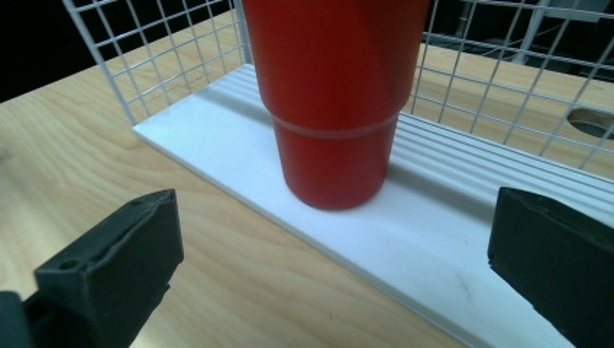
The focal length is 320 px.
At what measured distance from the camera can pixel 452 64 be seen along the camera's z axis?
383 millimetres

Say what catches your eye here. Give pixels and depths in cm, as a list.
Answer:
- red cup (333, 93): 14.8 cm

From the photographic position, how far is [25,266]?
0.682 feet

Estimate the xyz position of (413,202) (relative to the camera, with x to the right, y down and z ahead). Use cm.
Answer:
(7.4, 2.0, 21.8)

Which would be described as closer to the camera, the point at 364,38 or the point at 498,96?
the point at 364,38

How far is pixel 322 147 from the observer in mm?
176

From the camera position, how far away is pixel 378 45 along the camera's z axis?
13.5 cm

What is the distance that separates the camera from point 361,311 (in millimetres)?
176

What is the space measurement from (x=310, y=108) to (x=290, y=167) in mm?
59

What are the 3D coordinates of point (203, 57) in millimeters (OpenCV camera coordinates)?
(-140, -158, 427)

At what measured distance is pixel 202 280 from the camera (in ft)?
0.638

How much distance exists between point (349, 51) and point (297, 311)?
5.48 inches

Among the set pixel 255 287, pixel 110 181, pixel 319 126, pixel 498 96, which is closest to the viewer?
pixel 319 126

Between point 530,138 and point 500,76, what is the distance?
118 mm

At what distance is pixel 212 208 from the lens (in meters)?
0.236

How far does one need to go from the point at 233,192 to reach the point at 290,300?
9.5 centimetres

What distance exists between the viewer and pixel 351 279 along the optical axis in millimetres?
190

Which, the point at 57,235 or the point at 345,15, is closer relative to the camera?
the point at 345,15
